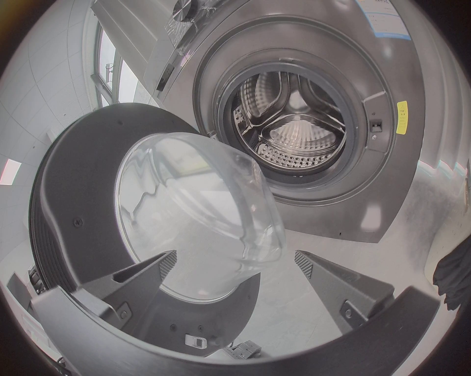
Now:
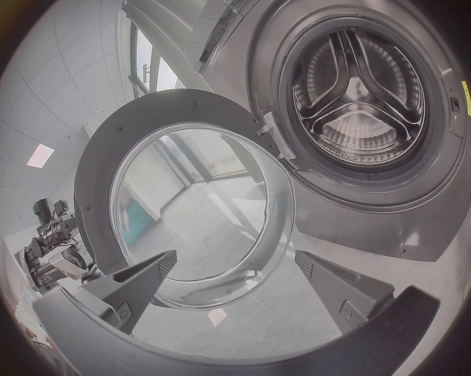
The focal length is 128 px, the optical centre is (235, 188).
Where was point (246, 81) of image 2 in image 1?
[195, 111]
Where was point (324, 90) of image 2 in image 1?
[270, 103]
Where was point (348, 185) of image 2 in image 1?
[278, 187]
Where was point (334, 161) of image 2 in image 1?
[269, 168]
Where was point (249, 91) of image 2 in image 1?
[197, 119]
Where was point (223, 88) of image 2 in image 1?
[178, 113]
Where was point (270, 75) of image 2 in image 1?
[211, 109]
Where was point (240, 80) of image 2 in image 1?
[190, 110]
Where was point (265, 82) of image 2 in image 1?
[208, 113]
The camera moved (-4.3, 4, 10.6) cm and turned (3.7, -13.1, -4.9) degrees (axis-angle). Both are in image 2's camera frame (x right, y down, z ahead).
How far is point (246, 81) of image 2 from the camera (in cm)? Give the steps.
In image 1: (195, 111)
Lens distortion: too large to triangulate
Depth ≈ 22.9 cm
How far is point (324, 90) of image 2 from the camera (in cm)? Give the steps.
In image 1: (270, 103)
Lens distortion: too large to triangulate
Depth ≈ 33.4 cm
